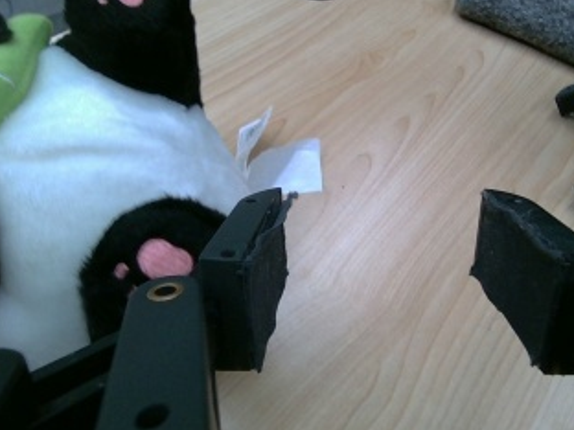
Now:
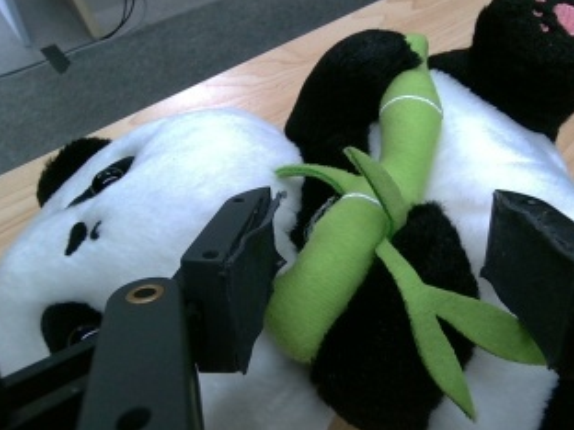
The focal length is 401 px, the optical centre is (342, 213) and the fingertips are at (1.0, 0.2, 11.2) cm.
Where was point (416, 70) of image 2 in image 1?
[3, 45]
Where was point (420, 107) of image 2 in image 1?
out of view
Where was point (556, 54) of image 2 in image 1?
[112, 22]
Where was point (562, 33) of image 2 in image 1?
[117, 2]
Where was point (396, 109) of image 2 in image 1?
out of view
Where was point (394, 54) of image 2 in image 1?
out of view
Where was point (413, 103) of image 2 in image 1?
out of view
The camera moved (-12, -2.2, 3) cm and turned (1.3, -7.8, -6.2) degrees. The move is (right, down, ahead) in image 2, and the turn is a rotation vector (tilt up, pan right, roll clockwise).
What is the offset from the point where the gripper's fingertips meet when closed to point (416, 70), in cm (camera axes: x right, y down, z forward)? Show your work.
In image 1: (3, 45)
Lens distortion: small
Corrected for the turn = (3, 45) rotated by (-1.3, 7.8, 6.2) degrees = (107, 41)
Disparity in x = 107 − 416 = -309 px
Pixels from centre = 107 − 342 = -235 px
Depth = (focal length × move right − pixels from centre × move ahead) ÷ disparity = (401 × (-12) − (-235) × 3) ÷ (-309) = (-4812 − (-705)) ÷ (-309) = -4107 ÷ (-309) = 13.3 cm
Right of the camera = (x − centre x) × depth ÷ focal length = (416 − 342) × 13.3 ÷ 401 = 2.5 cm
Down from the camera = (y − centre y) × depth ÷ focal length = (70 − 213) × 13.3 ÷ 401 = -4.7 cm
Offset = (right, down, depth) − fingertips = (2.5, -4.7, 13.3) − (1.0, 0.2, 11.2) = (1.5, -4.9, 2.1) cm
Between the fingers? no
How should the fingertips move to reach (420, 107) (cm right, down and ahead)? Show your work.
In image 1: out of view, so can't triangulate
Depth ≈ 12.2 cm
Right of the camera = (x − centre x) × depth ÷ focal length = (420 − 342) × 12.2 ÷ 401 = 2.4 cm
Down from the camera = (y − centre y) × depth ÷ focal length = (107 − 213) × 12.2 ÷ 401 = -3.2 cm
Offset = (right, down, depth) − fingertips = (2.4, -3.2, 12.2) − (1.0, 0.2, 11.2) = (1.4, -3.4, 1.0) cm
Between the fingers? no
